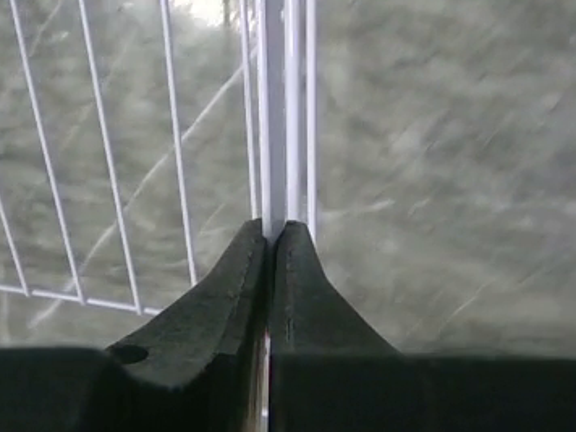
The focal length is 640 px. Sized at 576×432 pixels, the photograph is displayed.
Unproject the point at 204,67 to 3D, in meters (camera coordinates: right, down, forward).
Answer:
(-0.034, -0.061, 0.256)

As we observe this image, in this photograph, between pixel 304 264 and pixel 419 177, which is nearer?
pixel 304 264

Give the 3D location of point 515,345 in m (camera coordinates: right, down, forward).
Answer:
(0.103, 0.058, 0.292)

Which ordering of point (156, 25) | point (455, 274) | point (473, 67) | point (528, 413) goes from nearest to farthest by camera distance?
point (528, 413) → point (473, 67) → point (156, 25) → point (455, 274)

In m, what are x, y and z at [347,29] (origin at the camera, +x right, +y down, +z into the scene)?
(0.022, -0.070, 0.233)

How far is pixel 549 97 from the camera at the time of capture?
22.8 cm

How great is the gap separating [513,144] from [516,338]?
0.318 feet

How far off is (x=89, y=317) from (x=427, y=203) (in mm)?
199

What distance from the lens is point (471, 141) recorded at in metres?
0.24

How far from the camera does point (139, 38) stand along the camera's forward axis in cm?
25.6

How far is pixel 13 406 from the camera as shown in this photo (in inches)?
1.29

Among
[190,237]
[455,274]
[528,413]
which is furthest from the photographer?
[190,237]

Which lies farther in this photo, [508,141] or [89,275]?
[89,275]

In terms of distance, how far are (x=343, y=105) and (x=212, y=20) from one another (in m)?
0.06

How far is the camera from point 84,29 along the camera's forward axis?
26.0 centimetres

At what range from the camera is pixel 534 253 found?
0.867 feet

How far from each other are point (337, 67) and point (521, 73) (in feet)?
0.22

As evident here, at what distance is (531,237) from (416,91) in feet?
0.26

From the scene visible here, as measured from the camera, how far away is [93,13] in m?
0.26

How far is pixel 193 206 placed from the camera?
0.29 metres

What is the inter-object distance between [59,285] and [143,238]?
6.7 centimetres

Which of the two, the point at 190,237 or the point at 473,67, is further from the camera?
the point at 190,237

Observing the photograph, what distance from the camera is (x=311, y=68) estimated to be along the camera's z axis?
242 mm
